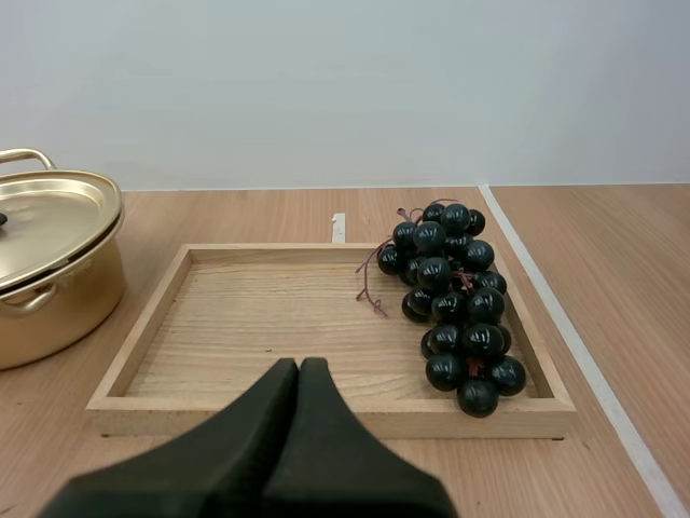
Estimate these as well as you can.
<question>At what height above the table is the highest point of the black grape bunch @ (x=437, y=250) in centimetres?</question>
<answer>Its top is 7.2 centimetres up.</answer>
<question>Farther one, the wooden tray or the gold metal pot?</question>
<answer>The wooden tray, I'd say.</answer>
